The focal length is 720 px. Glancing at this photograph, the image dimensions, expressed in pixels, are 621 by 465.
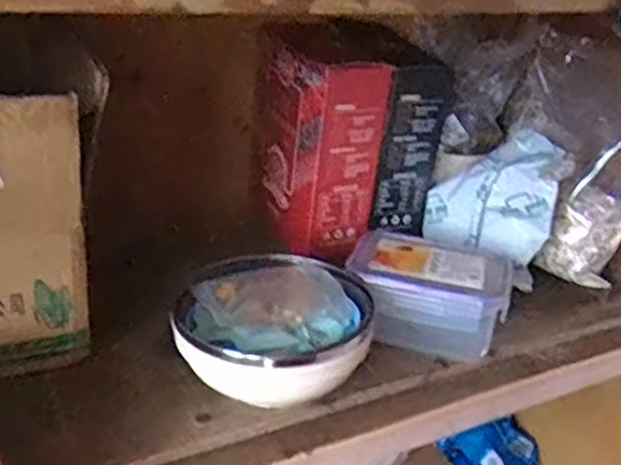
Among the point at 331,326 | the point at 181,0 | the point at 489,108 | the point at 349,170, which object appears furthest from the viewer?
the point at 489,108

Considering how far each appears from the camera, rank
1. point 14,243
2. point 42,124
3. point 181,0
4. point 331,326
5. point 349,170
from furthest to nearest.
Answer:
point 349,170 > point 331,326 > point 14,243 > point 42,124 > point 181,0

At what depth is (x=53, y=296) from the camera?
0.493 meters

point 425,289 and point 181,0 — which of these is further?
point 425,289

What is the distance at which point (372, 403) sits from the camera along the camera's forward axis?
1.705 ft

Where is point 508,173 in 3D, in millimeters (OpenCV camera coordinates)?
(178, -53, 639)

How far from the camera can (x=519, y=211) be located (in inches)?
25.63

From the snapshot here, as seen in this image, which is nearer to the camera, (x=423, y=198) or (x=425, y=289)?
(x=425, y=289)

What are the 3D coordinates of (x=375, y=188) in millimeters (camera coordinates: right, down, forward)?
(64, -43, 695)

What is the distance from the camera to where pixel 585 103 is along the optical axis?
704 mm

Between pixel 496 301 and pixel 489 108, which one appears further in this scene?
pixel 489 108

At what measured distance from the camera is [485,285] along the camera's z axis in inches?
22.06

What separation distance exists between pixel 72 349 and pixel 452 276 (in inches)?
11.45

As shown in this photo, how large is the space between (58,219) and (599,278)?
485mm

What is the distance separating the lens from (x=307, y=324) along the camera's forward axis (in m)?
0.510

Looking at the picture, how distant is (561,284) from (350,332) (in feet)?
0.882

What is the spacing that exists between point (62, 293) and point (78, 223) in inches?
2.17

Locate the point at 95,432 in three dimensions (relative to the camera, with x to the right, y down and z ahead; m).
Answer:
(-0.142, 0.132, 0.480)

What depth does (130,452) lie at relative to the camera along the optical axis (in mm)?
462

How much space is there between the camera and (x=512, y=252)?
26.58 inches

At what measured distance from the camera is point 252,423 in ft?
1.598

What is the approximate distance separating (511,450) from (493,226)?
0.353 meters

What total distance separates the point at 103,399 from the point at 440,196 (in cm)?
37.2
